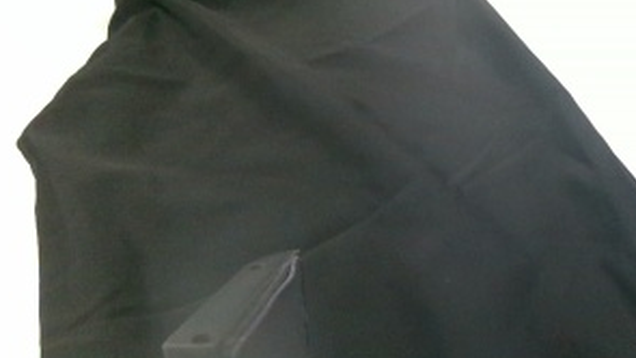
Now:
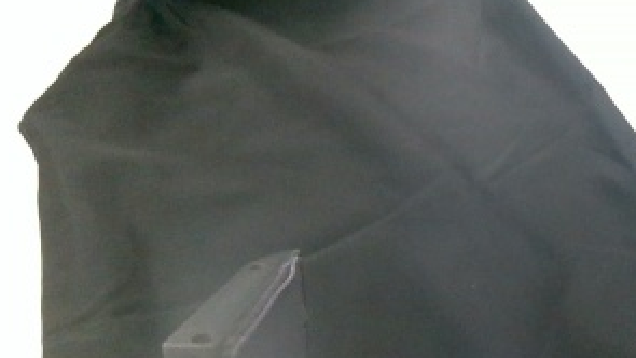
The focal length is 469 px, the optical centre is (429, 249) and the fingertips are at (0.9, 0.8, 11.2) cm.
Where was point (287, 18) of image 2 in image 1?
[274, 35]
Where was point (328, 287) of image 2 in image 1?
[311, 288]
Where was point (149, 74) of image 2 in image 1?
[143, 91]
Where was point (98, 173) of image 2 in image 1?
[93, 185]
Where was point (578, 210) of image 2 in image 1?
[547, 209]
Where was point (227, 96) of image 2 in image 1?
[217, 110]
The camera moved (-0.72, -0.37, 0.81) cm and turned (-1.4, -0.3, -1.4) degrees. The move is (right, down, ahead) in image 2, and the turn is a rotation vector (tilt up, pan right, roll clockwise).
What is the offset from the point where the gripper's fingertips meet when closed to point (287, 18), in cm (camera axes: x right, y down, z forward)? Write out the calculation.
In image 1: (274, 35)
Lens distortion: small
Corrected for the turn = (274, 35) rotated by (1.4, 0.3, 1.4) degrees = (280, 18)
Shift in x = 280 - 287 = -7 px, too small to triangulate
Depth by eye: about 22.0 cm
Right of the camera = (x - centre x) * depth / focal length = (287 - 429) * 22.0 / 469 = -6.7 cm
Down from the camera = (y - centre y) * depth / focal length = (18 - 249) * 22.0 / 469 = -10.8 cm
From the fingertips = (right, down, depth) - fingertips = (-6.7, -10.8, 22.0) - (0.9, 0.8, 11.2) = (-7.6, -11.6, 10.8) cm
Between the fingers? no
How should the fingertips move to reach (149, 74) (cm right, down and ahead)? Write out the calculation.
In image 1: (143, 91)
Lens distortion: small
Corrected for the turn = (143, 91) rotated by (1.4, 0.3, 1.4) degrees = (148, 72)
Shift in y = 72 - 74 = -2 px, too small to triangulate
Depth by eye: about 21.3 cm
Right of the camera = (x - centre x) * depth / focal length = (149 - 429) * 21.3 / 469 = -12.7 cm
Down from the camera = (y - centre y) * depth / focal length = (74 - 249) * 21.3 / 469 = -7.9 cm
From the fingertips = (right, down, depth) - fingertips = (-12.7, -7.9, 21.3) - (0.9, 0.8, 11.2) = (-13.6, -8.7, 10.1) cm
Between the fingers? no
